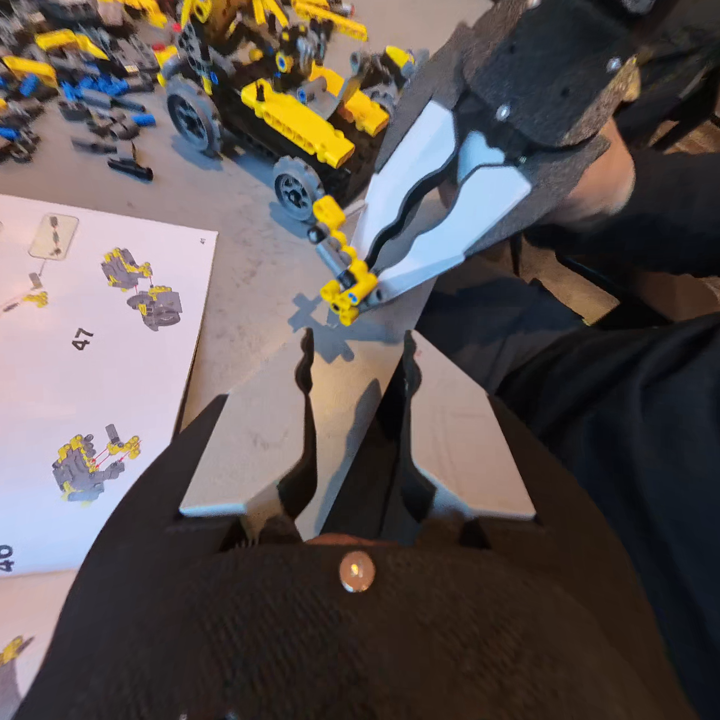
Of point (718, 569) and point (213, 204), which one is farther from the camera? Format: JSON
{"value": "point (213, 204)"}
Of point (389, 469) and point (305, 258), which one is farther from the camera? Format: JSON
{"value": "point (305, 258)"}
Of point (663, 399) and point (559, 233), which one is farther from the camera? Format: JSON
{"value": "point (559, 233)"}
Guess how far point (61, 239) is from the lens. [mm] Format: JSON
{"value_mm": 165}
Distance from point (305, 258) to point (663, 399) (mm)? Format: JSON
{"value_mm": 241}
